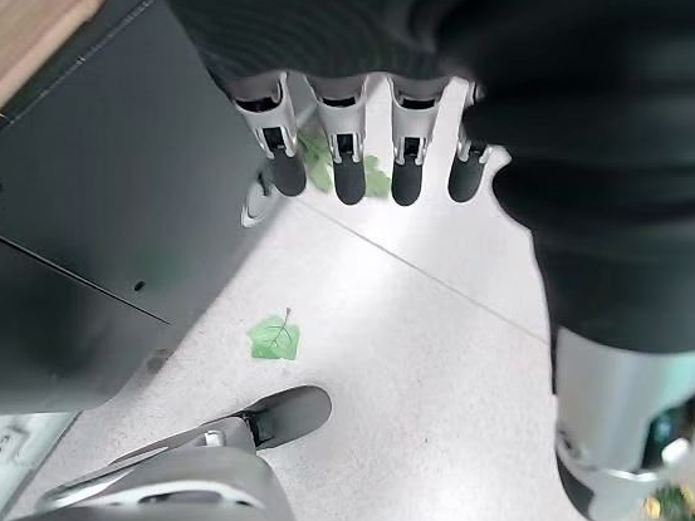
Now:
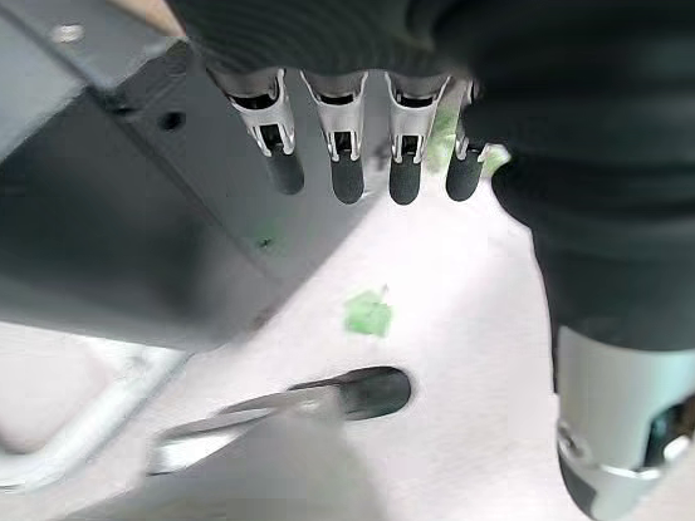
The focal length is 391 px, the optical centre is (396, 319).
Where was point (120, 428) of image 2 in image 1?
[4, 506]
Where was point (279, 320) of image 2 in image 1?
[178, 359]
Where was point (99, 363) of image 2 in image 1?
out of view
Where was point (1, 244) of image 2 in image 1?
out of view
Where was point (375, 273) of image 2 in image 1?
[276, 296]
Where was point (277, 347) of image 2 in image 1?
[179, 387]
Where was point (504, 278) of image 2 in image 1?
[402, 287]
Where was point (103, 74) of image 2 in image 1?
out of view
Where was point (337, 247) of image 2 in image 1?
[232, 276]
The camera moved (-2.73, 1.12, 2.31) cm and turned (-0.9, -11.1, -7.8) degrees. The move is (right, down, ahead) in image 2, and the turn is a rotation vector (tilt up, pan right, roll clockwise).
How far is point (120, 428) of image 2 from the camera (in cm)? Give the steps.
Same point in image 1: (4, 506)
Lens distortion: small
With the camera's turn undone = (4, 506) rotated by (0.9, 11.1, 7.8) degrees = (117, 429)
Shift in x = 117 - 120 = -3 px, too small to triangulate
Depth by eye: about 57.8 cm
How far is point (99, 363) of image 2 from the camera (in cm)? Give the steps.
Same point in image 1: out of view, so can't triangulate
Depth by eye: about 60.7 cm
